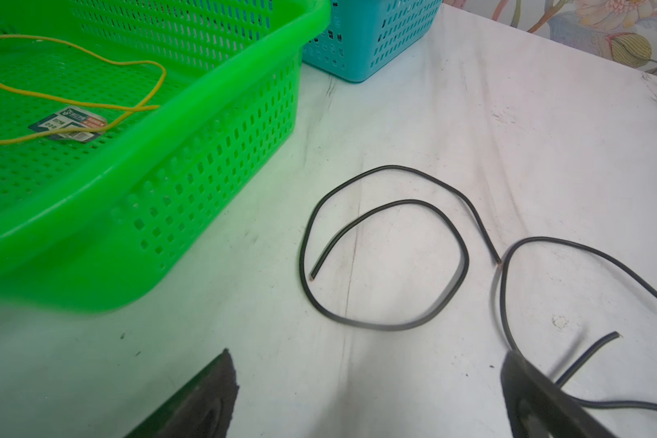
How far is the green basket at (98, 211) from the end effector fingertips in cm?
approximately 9.9 cm
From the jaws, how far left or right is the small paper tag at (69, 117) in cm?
left 24.6 cm
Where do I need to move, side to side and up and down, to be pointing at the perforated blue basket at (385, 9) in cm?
right 1.4 cm, then up 13.0 cm
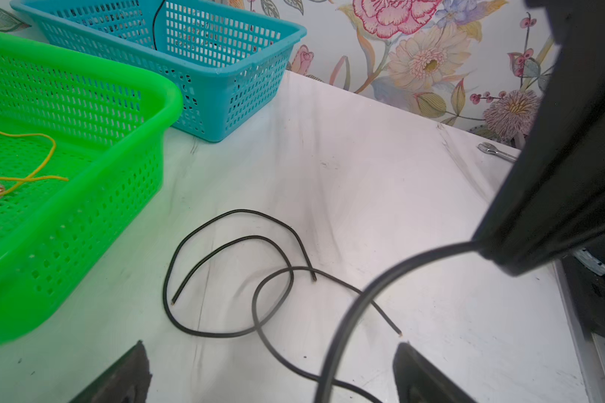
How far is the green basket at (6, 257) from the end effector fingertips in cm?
approximately 12.9 cm
